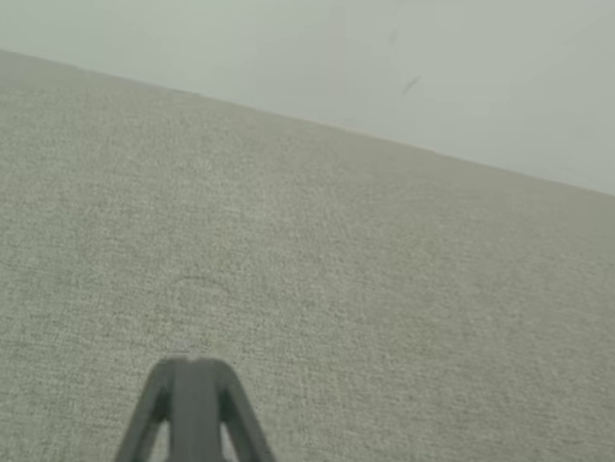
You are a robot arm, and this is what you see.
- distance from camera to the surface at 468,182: 17.8 in
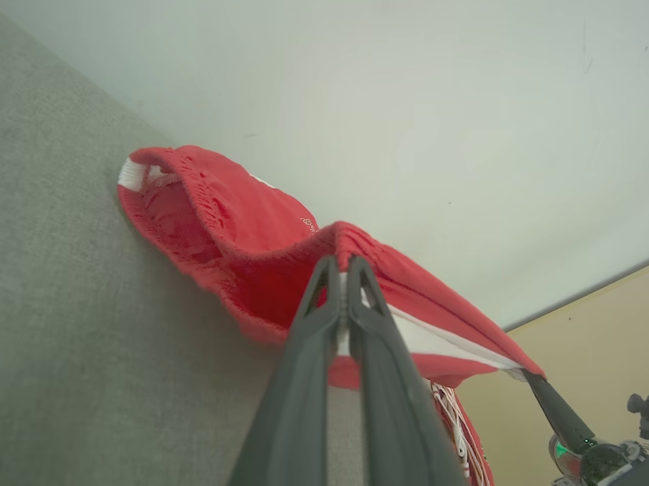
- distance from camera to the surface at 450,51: 14.1 in
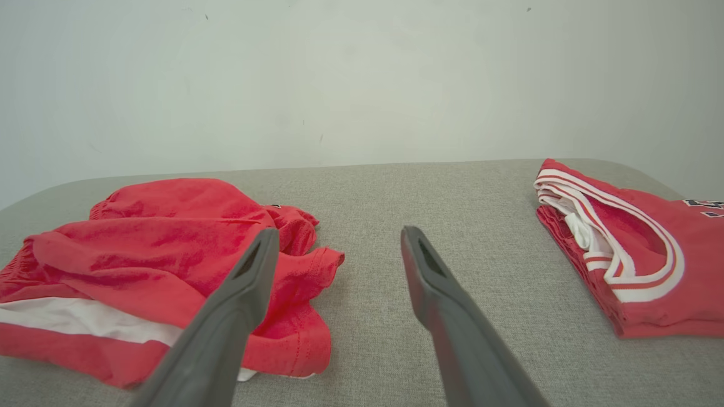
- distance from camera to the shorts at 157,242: 9.5 in
